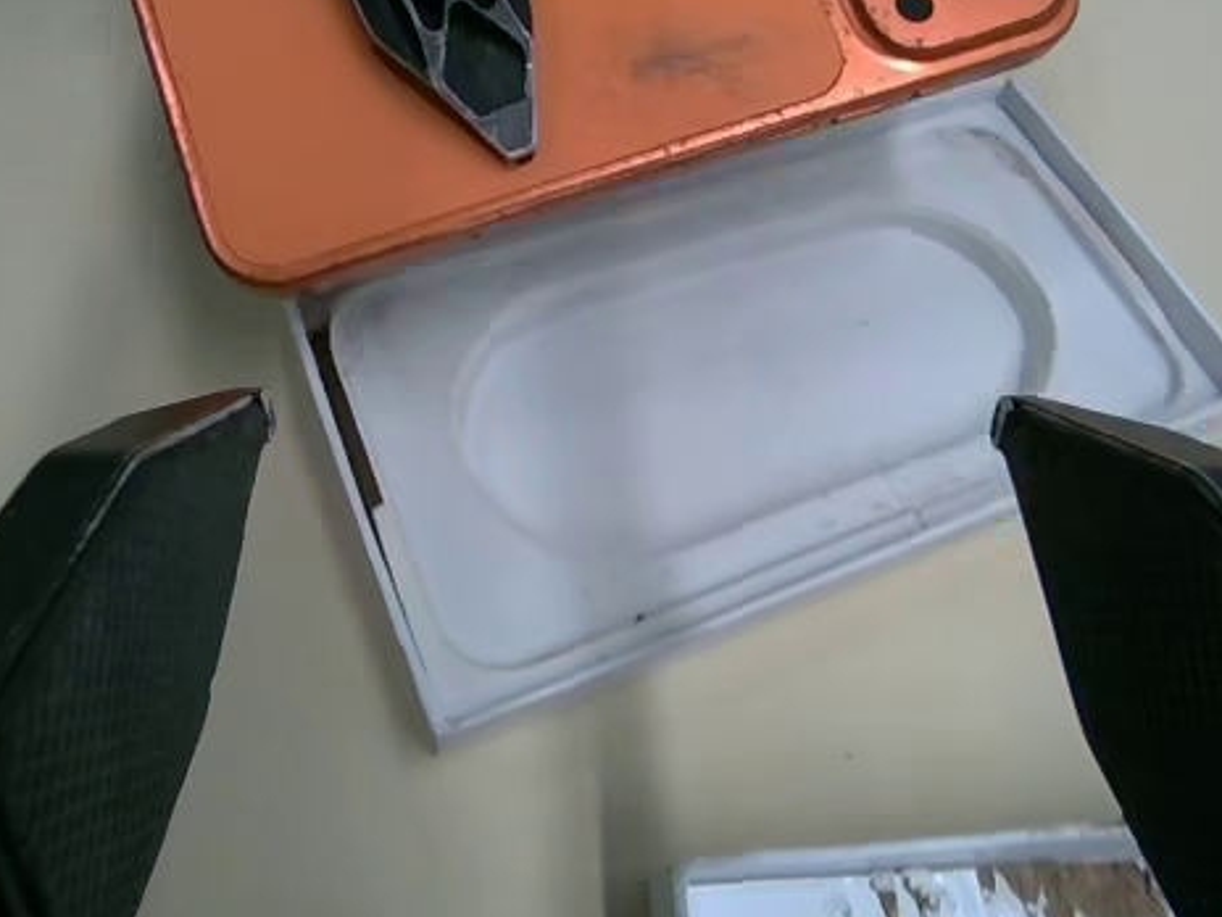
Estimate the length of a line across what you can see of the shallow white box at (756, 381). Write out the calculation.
Actual span ≈ 17.9 cm
Endpoints: (360, 523), (1146, 242)
Span in pixels = √((1146 − 360)² + (523 − 242)²) = 835 px
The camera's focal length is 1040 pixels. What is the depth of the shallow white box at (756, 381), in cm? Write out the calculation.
Depth = focal length × actual span / span in pixels = 1040 × 17.9 / 835 = 22.3 cm
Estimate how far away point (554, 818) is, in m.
0.17
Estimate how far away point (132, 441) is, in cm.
7.5
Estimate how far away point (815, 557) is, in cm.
19.4
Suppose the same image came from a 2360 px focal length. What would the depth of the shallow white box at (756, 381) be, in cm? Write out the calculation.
Depth = focal length × actual span / span in pixels = 2360 × 17.9 / 835 = 50.6 cm
